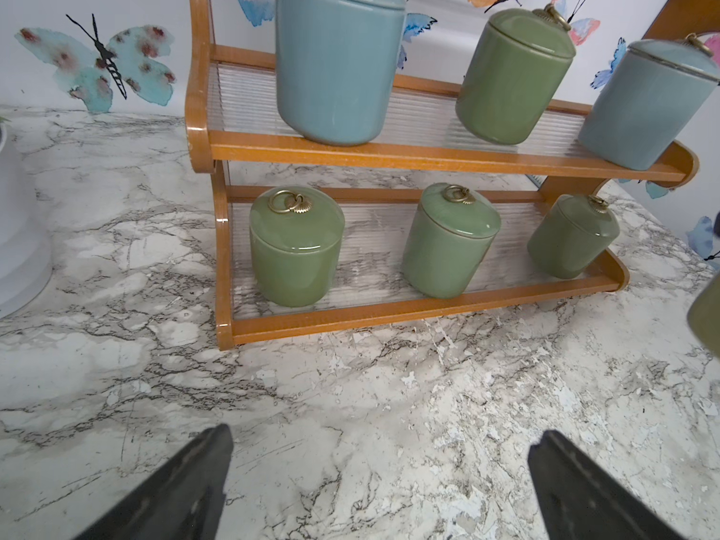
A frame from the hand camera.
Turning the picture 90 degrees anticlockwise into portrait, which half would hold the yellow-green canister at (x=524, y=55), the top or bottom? top
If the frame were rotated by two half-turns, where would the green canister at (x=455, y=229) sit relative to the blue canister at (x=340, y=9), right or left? right
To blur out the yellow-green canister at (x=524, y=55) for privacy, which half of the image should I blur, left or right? right
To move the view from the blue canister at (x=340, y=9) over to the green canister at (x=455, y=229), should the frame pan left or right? right
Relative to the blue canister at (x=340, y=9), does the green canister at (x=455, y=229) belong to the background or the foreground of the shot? the background
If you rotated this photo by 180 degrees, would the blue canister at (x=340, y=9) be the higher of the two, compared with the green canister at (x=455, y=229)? no
